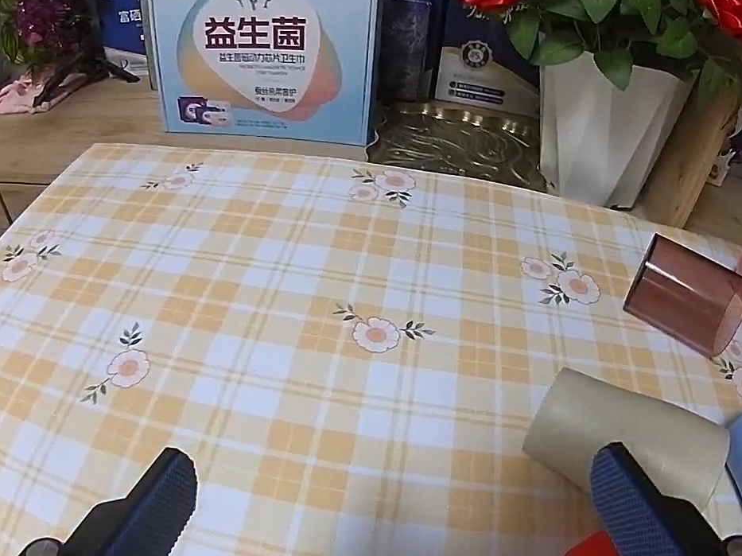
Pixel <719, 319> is forty-one millimetres above the table.
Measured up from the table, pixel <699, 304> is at forty-four millimetres.
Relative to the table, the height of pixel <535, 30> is one hundred seventy millimetres.
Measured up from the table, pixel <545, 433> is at thirty-six millimetres.
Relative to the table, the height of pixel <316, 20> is one hundred twenty-six millimetres.
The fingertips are one hundred thirty-two millimetres off the table.
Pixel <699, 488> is sixty-four millimetres above the table.
